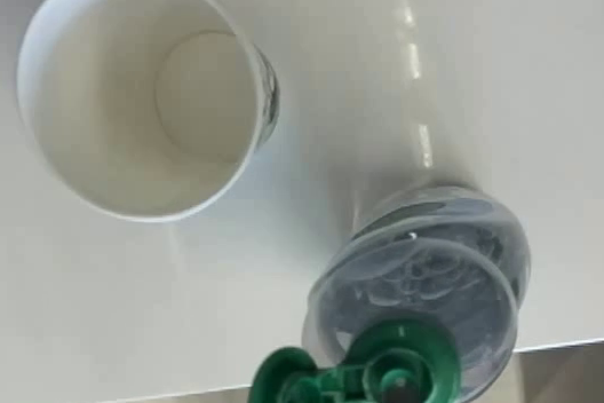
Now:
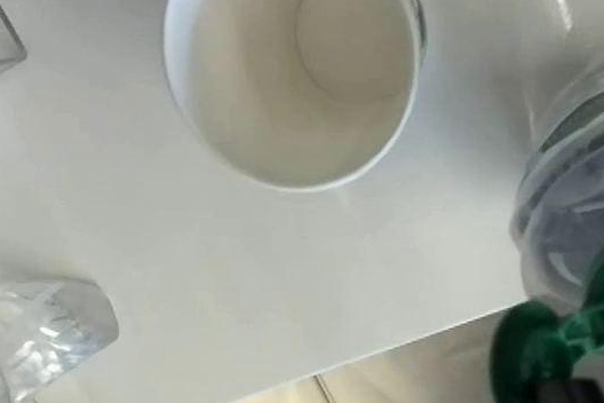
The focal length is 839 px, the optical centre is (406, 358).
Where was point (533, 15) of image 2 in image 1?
[375, 128]
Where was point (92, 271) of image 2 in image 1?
out of view
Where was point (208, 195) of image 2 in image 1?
[30, 205]
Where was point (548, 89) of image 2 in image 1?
[375, 194]
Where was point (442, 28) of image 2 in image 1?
[293, 115]
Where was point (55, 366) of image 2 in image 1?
out of view
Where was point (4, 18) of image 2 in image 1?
out of view
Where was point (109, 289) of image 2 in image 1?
out of view
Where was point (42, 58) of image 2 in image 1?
out of view
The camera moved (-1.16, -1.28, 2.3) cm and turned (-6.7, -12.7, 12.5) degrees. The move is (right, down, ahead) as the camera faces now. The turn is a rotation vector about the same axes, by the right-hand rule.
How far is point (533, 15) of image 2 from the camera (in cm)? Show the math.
Same point in image 1: (375, 128)
Lens distortion: small
Without the rotation = (375, 128) rotated by (6.7, 12.7, -12.5) degrees = (501, 8)
Parallax in x = 501 - 533 = -32 px
Pixels from centre = 501 - 406 = 95 px
Depth = (focal length · move right - pixels from centre · move ahead) / parallax = (839 · (-1.16) - 95 · 2.3) / (-32) = (-973.24 - 218.5) / (-32) = -1191.74 / (-32) = 37.2 cm
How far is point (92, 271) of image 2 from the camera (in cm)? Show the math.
Same point in image 1: out of view, so can't triangulate
Depth ≈ 45.9 cm
